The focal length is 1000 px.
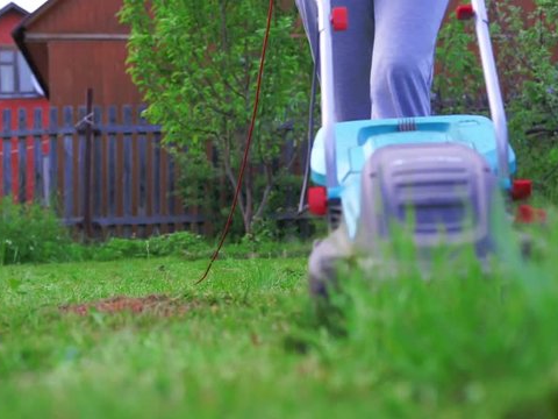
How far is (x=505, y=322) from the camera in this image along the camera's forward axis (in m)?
1.59

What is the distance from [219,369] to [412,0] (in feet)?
5.82

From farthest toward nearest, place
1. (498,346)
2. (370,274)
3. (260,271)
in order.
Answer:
1. (260,271)
2. (370,274)
3. (498,346)

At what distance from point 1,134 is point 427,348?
9.37 metres

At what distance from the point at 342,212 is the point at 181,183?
7969mm

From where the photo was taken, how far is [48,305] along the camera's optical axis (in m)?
3.44

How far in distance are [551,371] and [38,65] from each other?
17227mm

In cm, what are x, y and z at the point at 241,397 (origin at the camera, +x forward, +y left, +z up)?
(150, 6, -28)

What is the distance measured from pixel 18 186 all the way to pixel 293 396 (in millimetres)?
9317

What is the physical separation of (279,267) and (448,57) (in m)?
3.68

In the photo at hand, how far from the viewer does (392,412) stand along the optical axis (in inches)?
57.0

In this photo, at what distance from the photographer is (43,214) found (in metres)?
9.19

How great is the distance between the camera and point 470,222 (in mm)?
2026

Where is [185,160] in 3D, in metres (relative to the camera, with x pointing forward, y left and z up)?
(10.17, 0.95, 0.50)

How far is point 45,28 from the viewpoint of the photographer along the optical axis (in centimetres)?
1613

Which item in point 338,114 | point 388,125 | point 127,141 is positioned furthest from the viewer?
point 127,141

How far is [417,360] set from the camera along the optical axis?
1606mm

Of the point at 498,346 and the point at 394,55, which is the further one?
the point at 394,55

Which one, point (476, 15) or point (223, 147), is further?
point (223, 147)

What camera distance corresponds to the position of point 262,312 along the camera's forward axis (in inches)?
111

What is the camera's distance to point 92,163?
34.3 feet

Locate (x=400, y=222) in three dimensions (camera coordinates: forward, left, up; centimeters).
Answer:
(226, -27, -3)
